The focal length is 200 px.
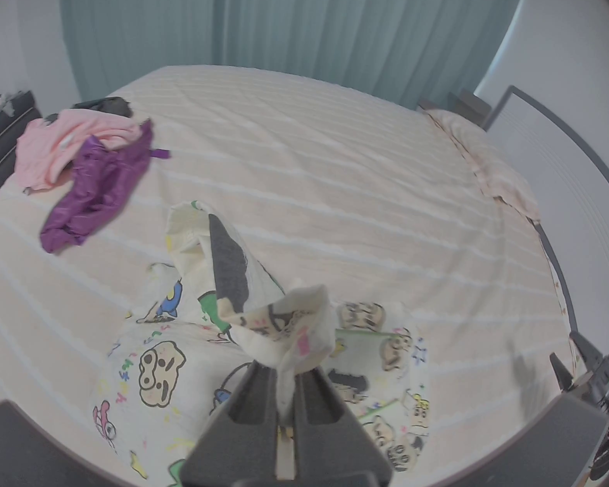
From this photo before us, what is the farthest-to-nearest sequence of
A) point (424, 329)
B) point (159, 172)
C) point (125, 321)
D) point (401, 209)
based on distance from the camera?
point (401, 209) → point (159, 172) → point (424, 329) → point (125, 321)

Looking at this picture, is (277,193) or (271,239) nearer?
(271,239)

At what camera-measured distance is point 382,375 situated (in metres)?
0.173

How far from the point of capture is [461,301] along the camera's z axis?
0.296 m

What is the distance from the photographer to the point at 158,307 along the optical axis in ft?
0.553

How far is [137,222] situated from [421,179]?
61.6cm

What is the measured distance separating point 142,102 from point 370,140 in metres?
0.760

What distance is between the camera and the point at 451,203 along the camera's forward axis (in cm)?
44.8

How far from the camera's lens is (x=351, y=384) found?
164 mm

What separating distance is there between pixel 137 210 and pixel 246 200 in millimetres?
181

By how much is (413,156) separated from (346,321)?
1.809 feet

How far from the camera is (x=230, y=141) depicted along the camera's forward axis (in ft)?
1.285

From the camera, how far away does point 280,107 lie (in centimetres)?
54.0

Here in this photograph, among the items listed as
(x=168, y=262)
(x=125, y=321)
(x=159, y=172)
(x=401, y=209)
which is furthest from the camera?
(x=401, y=209)

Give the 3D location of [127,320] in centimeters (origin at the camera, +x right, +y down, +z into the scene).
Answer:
(-20.0, 9.0, 17.0)

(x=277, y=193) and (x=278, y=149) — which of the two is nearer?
(x=277, y=193)

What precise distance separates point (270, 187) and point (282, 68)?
1.239 m

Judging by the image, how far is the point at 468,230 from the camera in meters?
0.408

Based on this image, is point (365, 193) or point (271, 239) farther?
point (365, 193)

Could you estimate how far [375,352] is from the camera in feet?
0.606

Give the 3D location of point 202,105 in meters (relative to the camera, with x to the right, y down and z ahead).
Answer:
(-0.292, -0.411, 0.476)

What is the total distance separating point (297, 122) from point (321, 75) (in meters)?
0.943

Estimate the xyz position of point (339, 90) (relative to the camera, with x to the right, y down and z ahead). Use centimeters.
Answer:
(18.0, -72.2, 80.9)
